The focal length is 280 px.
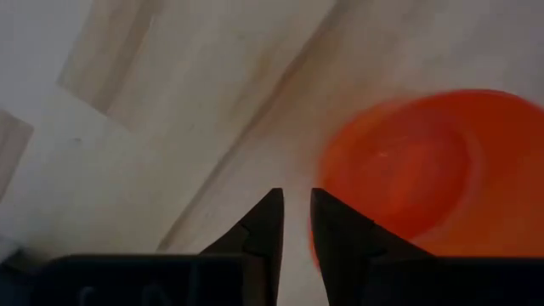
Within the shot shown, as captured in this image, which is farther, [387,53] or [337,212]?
[387,53]

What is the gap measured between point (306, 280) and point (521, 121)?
6.21 inches

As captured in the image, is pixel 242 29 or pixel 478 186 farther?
pixel 478 186

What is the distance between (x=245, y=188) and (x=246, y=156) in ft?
0.065

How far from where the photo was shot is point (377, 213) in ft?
0.558

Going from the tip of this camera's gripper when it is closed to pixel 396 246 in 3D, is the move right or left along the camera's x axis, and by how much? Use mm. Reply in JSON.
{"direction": "right", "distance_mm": 18}

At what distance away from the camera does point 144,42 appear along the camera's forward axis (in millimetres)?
133

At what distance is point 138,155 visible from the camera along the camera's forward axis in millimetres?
152

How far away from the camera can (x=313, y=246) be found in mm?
180

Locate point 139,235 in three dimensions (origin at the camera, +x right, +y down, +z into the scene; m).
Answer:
(-0.084, 0.050, 0.171)

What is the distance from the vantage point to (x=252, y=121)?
0.148m

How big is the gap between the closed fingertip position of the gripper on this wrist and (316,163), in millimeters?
53

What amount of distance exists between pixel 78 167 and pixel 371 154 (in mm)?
166

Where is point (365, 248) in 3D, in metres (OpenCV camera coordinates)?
(0.020, 0.021, 0.061)

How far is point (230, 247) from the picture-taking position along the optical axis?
0.202 feet

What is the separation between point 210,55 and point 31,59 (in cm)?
8.7

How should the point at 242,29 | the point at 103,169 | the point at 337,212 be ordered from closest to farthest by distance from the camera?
the point at 337,212 → the point at 242,29 → the point at 103,169

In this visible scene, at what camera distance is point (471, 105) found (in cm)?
14.7

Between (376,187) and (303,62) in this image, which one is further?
(376,187)

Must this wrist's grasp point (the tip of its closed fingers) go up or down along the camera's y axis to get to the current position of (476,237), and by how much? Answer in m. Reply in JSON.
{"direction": "down", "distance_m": 0.032}

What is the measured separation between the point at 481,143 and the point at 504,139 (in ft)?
0.036

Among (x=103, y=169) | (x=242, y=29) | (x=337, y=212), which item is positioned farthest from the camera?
(x=103, y=169)

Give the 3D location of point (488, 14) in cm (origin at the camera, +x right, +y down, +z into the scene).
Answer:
(10.5, -6.9, 13.3)

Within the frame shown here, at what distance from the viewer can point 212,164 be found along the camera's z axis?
0.156m

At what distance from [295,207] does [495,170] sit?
118 millimetres

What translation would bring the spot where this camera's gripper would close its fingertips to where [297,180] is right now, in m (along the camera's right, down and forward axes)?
(0.004, -0.004, 0.052)

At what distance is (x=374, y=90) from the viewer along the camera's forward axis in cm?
14.4
